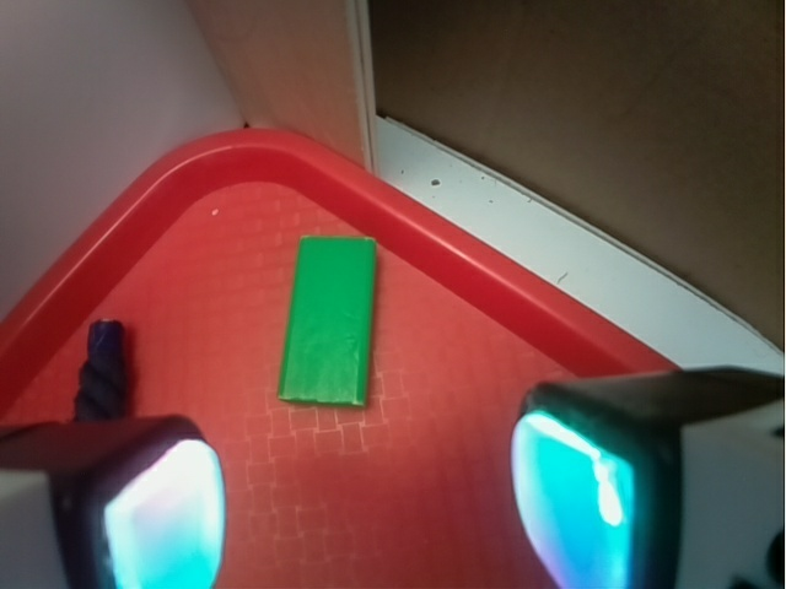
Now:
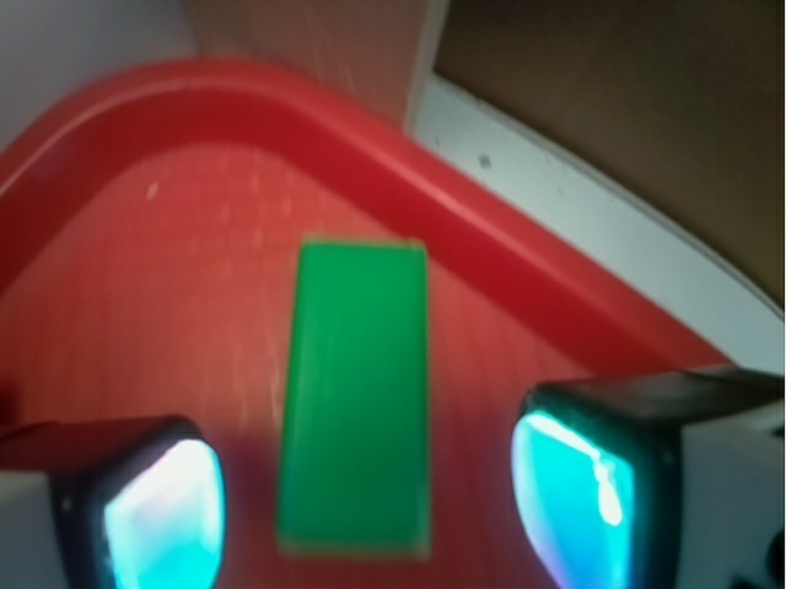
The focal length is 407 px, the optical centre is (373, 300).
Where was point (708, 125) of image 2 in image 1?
[577, 145]
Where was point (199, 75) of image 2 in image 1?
[241, 139]
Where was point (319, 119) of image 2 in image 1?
[313, 164]
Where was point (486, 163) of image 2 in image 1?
[436, 184]
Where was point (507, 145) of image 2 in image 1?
[452, 170]
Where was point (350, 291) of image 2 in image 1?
[327, 268]
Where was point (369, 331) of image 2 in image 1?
[337, 292]
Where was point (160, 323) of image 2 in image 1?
[217, 293]
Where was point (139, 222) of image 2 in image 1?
[206, 233]
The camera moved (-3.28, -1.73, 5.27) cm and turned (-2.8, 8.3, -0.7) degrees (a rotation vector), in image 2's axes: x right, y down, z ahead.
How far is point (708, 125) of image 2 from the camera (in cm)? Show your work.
Same point in image 1: (577, 145)
Lens distortion: too large to triangulate
Depth ≈ 9.5 cm
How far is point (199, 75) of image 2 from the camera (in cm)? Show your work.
Same point in image 1: (241, 139)
Lens distortion: too large to triangulate
Depth ≈ 10.4 cm
